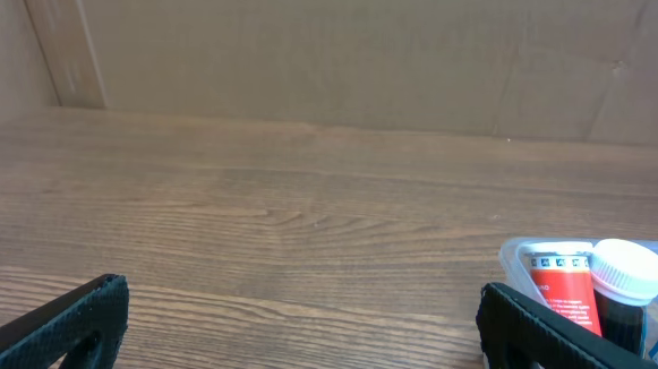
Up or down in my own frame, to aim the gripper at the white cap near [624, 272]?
down
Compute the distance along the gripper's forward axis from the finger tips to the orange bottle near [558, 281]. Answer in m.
0.077 m
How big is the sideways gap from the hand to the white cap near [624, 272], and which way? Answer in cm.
16.7 cm to the right
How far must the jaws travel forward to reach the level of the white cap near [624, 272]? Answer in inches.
2.9 in
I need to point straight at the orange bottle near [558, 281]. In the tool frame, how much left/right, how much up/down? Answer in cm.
13.8 cm to the right, 6.9 cm down
